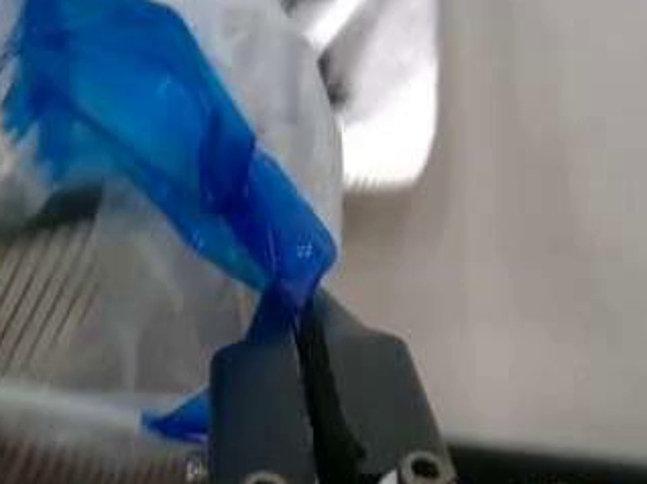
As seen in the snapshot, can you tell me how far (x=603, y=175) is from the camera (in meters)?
0.447

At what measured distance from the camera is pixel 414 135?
1.338 ft

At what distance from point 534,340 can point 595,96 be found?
4.87 inches

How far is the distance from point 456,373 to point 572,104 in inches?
6.03

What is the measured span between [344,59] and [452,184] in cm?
10.5

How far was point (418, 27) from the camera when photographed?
40.8cm

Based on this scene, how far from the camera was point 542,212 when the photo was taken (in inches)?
18.05

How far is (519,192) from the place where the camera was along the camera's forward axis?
46.0cm

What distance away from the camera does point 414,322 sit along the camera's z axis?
49.1cm

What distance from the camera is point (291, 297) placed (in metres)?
0.138

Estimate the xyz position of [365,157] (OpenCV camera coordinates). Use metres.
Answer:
(0.024, -0.038, 0.416)

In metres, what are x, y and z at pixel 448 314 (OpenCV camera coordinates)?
(0.086, 0.039, 0.483)

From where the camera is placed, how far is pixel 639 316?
0.456m

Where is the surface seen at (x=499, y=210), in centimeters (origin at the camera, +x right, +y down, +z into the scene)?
(11.5, -1.4, 46.4)

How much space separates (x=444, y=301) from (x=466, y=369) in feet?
0.132

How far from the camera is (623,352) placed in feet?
1.516
